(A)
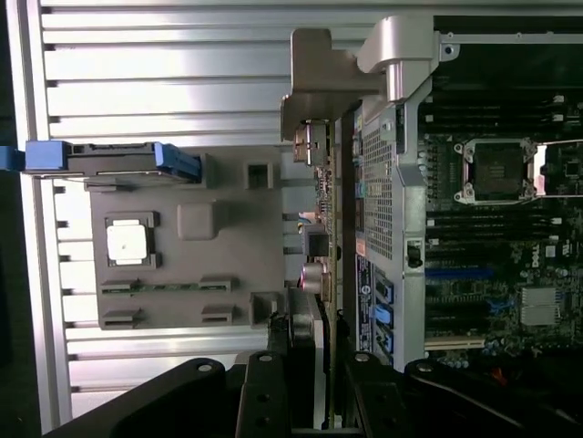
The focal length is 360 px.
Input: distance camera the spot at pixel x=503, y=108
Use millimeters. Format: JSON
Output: {"answer_mm": 403}
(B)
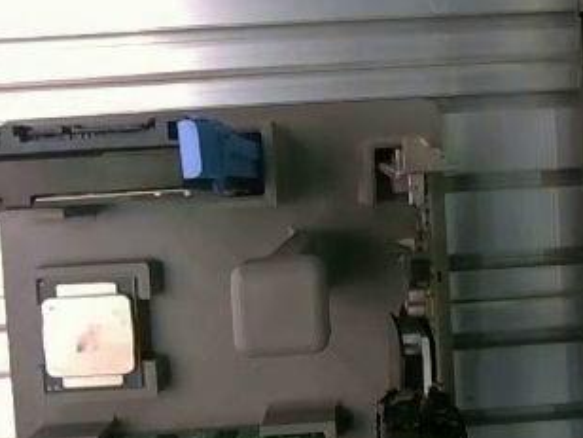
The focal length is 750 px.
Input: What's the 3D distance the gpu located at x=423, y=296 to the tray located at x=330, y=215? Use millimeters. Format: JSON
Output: {"answer_mm": 89}
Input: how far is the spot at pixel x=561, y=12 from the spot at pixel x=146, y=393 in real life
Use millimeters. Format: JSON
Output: {"answer_mm": 276}
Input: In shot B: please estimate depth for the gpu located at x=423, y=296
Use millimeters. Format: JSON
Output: {"answer_mm": 294}
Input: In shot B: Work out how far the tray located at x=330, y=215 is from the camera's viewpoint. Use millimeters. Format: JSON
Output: {"answer_mm": 369}
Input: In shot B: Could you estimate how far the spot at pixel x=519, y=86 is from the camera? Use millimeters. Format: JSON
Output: {"answer_mm": 362}
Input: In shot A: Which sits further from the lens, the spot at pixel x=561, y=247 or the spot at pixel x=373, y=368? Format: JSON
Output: {"answer": "spot at pixel x=561, y=247"}
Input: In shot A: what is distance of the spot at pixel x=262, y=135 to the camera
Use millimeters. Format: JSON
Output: {"answer_mm": 417}
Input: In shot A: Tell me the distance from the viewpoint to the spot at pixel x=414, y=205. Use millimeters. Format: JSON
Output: {"answer_mm": 257}
